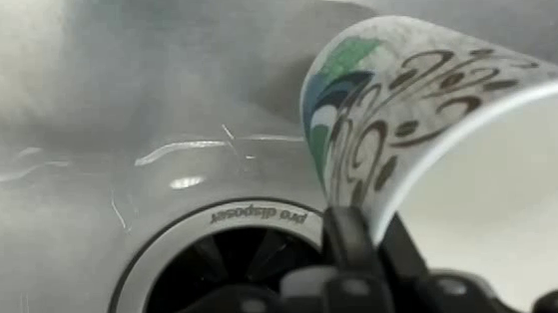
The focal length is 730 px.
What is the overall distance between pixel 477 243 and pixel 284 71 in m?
0.10

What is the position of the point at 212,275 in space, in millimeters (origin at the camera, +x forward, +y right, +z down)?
(300, -28, 50)

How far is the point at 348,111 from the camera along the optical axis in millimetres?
202

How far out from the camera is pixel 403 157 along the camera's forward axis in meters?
0.16

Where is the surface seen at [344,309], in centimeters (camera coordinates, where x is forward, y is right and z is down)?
(12.0, 1.1, 2.5)

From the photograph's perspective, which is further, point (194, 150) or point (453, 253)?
point (194, 150)

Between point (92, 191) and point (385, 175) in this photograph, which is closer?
point (385, 175)

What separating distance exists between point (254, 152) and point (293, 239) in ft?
0.14

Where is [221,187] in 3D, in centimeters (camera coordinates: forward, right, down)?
(28.9, -2.3, 1.3)

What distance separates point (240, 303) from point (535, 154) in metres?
0.12

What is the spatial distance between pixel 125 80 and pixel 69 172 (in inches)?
1.64

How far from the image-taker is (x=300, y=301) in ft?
0.43

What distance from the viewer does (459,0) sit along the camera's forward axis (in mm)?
289

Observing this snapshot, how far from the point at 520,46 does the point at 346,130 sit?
0.14 m

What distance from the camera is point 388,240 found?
0.499 feet

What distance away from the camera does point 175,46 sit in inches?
10.59

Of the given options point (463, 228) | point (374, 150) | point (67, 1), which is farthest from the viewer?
point (67, 1)

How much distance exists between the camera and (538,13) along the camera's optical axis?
298 millimetres

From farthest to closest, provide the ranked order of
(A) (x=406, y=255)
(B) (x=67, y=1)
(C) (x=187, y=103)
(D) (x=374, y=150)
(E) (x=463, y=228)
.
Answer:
1. (C) (x=187, y=103)
2. (B) (x=67, y=1)
3. (E) (x=463, y=228)
4. (D) (x=374, y=150)
5. (A) (x=406, y=255)

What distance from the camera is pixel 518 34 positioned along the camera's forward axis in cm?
29.8

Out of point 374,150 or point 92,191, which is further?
point 92,191

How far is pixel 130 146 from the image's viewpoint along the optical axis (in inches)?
10.86

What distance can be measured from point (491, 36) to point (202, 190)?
0.13 metres
